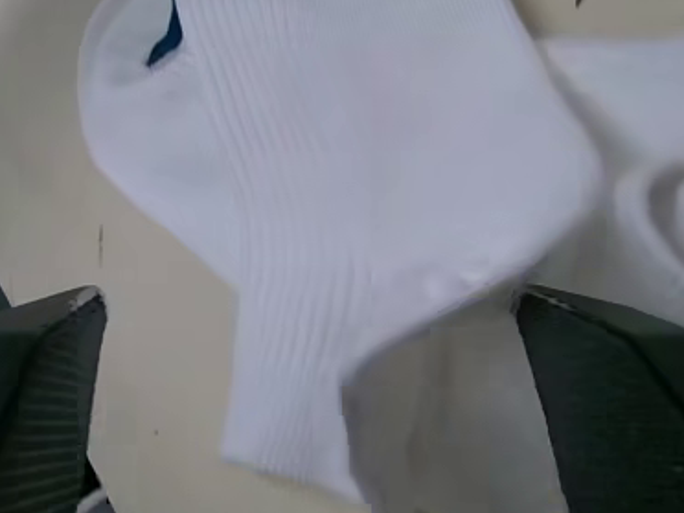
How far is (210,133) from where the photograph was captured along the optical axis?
0.214 m

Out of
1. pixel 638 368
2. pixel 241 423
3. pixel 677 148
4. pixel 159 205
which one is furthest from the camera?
pixel 159 205

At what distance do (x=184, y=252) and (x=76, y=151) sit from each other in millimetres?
87

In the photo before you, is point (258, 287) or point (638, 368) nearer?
point (638, 368)

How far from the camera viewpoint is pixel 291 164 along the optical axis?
0.190 meters

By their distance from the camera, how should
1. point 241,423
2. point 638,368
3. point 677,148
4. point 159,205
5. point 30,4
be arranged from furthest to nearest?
1. point 30,4
2. point 159,205
3. point 241,423
4. point 677,148
5. point 638,368

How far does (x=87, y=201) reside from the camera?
249 mm

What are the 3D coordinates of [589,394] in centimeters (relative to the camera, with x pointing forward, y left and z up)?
(8.8, -2.9, -1.6)

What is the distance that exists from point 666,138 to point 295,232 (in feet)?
0.281

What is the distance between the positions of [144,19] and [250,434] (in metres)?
0.161

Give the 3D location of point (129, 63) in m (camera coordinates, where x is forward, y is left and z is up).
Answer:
(0.252, 0.077, 0.070)

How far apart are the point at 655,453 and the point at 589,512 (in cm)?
1.7

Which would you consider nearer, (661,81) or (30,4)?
(661,81)

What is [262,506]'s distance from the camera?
0.554ft

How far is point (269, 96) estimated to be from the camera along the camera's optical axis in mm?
203

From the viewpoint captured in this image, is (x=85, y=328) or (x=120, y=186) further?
(x=120, y=186)

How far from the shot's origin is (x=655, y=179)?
13.0 centimetres

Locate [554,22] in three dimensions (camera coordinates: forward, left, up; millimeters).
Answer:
(162, -46, 51)

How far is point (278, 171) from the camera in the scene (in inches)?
7.57

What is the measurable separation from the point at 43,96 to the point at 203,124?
0.115 metres

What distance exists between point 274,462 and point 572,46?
11.1 centimetres

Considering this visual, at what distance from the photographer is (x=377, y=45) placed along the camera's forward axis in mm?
186

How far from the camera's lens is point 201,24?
9.00 inches
